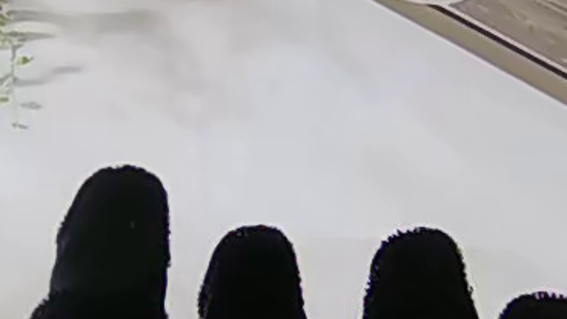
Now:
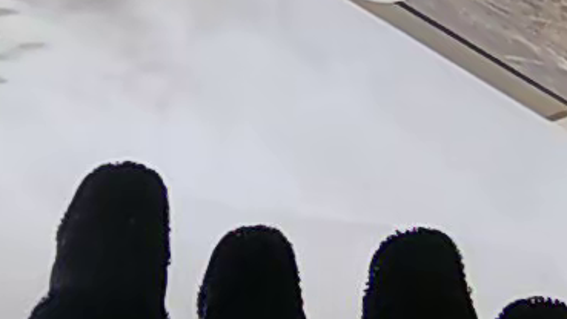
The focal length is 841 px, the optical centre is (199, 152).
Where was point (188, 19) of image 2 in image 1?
[225, 36]
